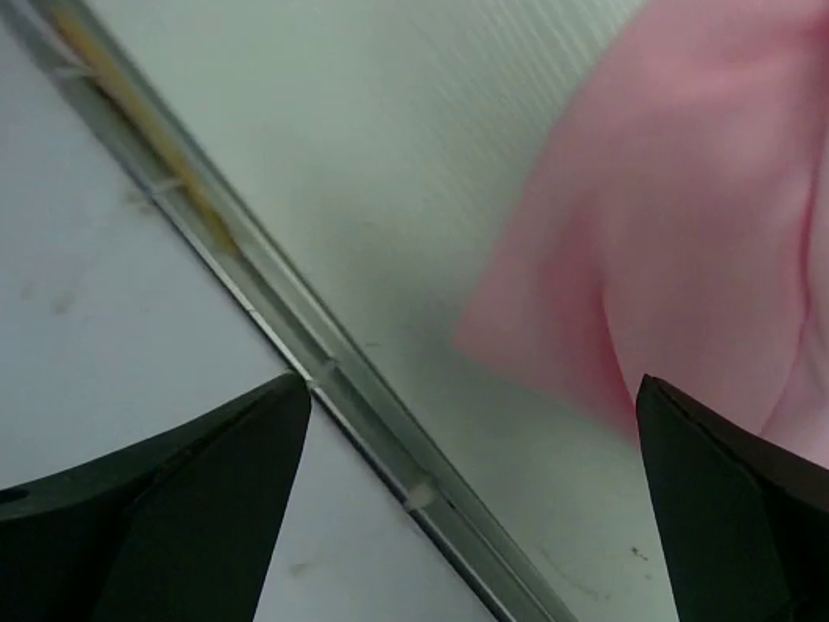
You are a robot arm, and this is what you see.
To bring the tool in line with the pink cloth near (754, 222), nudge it right.
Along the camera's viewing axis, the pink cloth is 18 centimetres out.
